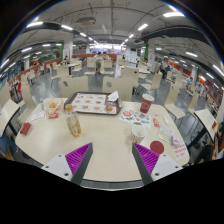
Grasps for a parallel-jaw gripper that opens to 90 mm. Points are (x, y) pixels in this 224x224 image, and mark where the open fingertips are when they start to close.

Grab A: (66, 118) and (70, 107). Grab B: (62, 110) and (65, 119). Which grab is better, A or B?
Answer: A

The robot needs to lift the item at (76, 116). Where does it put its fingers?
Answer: [[64, 117], [77, 108]]

